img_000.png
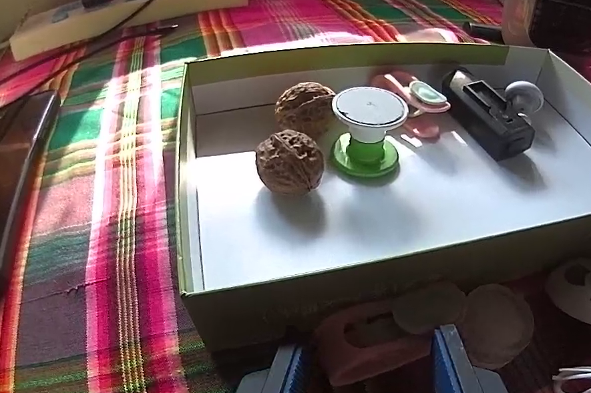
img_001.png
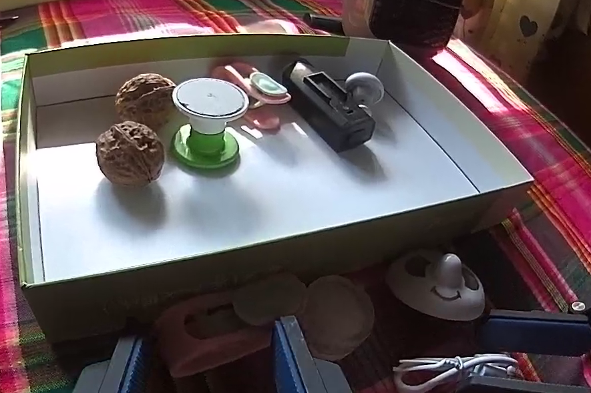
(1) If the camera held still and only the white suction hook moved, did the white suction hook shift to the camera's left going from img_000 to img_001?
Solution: Yes
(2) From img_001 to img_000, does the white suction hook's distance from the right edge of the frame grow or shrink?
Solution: Shrink
